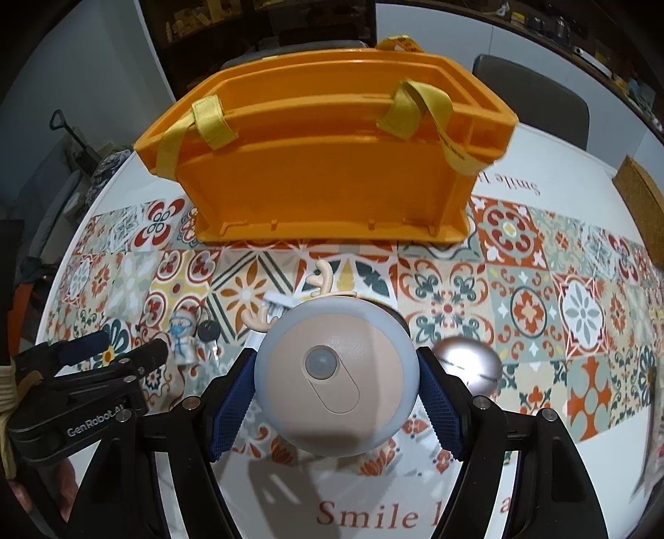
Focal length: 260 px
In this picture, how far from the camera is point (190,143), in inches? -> 6 inches
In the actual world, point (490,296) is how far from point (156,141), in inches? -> 12 inches
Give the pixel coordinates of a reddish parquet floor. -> The camera can't see the reddish parquet floor from here.
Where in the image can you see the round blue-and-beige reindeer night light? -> (336,373)
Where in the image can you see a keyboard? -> I don't see the keyboard anywhere in the frame.
